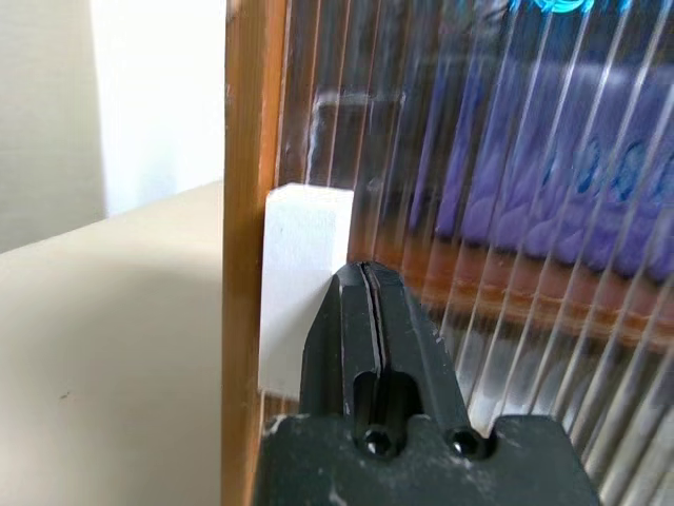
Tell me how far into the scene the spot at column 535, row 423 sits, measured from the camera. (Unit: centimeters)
6.2 centimeters
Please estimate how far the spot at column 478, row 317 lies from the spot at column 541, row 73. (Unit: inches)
2.6 inches
